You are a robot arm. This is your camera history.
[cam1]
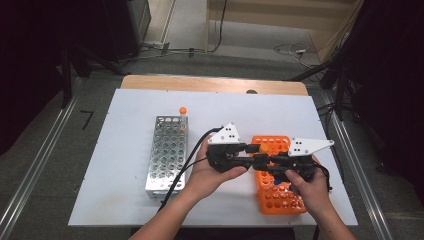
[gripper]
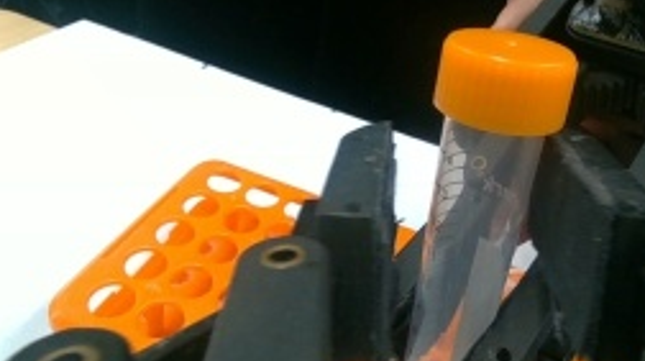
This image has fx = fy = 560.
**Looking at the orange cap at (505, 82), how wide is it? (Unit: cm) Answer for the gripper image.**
about 2.1 cm

